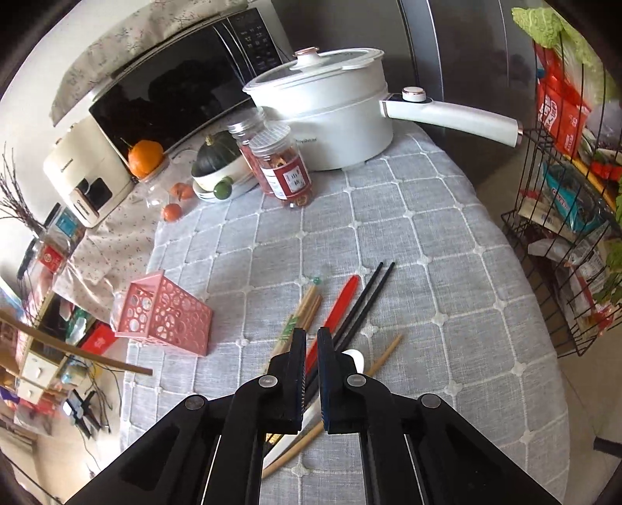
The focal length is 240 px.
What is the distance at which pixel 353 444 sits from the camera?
17.2 centimetres

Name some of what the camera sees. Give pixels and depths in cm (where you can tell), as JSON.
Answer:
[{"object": "white electric pot", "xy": [330, 112], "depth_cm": 26.8}, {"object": "table", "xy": [388, 249], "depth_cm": 26.7}, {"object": "red utensil", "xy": [338, 306], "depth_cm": 24.8}, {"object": "white spoon", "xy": [357, 357]}, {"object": "labelled jar", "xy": [285, 171], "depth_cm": 28.9}, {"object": "pink perforated holder", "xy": [165, 315], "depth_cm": 21.6}]

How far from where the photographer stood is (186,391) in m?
0.246

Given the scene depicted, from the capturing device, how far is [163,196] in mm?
422

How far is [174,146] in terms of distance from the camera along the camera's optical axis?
0.440 meters

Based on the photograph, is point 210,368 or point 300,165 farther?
point 300,165

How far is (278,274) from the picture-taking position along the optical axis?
0.973 ft

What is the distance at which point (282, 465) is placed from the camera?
0.571 ft

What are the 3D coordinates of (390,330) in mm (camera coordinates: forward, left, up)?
(220, -75, -56)

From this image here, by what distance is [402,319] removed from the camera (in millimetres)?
222

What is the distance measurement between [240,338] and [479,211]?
1.113 feet

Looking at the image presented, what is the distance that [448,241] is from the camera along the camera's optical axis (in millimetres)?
246

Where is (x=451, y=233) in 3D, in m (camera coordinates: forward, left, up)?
(0.249, -0.165, 0.047)

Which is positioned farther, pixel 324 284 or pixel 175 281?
pixel 175 281

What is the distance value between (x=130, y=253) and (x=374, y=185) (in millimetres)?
686

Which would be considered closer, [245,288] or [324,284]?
[324,284]

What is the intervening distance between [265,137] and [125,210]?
51.1cm

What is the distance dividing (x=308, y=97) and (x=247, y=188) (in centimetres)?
20.5
